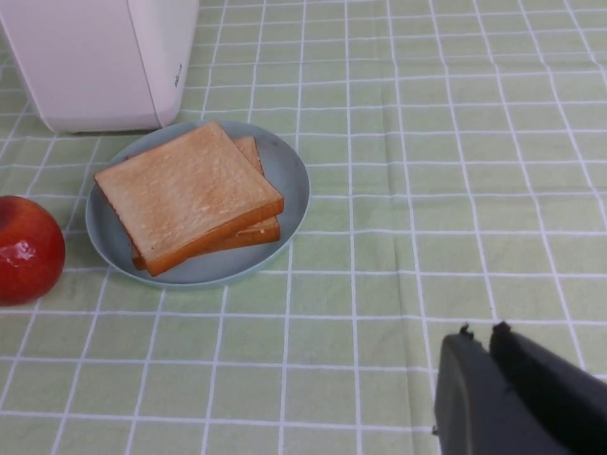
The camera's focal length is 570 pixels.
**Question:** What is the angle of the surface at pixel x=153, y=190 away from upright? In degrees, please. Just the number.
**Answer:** 90

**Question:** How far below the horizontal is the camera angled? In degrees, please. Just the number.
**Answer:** 50

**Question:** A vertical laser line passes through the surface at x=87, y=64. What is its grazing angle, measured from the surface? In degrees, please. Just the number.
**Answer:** 3

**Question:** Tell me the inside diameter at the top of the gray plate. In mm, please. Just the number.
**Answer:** 179

